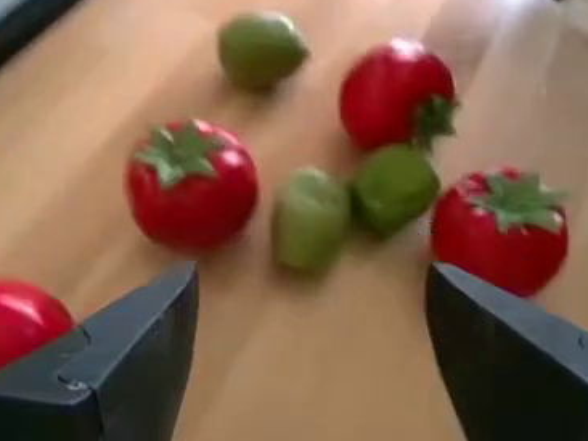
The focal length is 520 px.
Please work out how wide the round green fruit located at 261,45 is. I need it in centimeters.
5.3

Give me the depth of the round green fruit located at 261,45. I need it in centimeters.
33.0

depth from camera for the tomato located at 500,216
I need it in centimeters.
24.3

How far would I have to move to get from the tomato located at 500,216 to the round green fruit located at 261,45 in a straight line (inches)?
7.0

